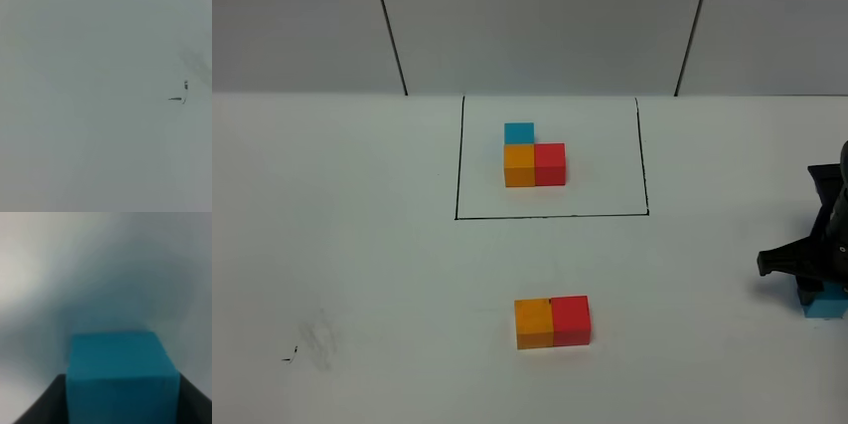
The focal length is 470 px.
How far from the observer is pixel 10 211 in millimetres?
333

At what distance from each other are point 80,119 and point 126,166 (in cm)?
5.0

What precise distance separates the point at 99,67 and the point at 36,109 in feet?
0.195

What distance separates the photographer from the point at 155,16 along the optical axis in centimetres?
39.4

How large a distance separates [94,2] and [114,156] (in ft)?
0.454

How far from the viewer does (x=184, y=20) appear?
15.40 inches

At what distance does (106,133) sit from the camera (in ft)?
1.160

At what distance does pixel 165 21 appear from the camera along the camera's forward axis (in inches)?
15.40

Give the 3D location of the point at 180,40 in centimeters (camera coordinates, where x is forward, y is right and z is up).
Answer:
(38.3, 6.1, 5.4)

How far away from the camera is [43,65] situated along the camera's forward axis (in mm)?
379

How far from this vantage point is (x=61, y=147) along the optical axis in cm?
35.0

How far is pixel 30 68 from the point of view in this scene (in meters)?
0.377

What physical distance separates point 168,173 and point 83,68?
0.105 metres

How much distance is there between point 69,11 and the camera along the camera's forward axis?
15.70 inches

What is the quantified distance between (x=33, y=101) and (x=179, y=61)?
120 mm

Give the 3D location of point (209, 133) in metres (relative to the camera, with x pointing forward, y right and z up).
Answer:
(0.351, 0.076, -0.020)

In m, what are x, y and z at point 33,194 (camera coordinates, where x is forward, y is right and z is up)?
(0.337, -0.050, -0.060)

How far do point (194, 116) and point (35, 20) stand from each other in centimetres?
15.5
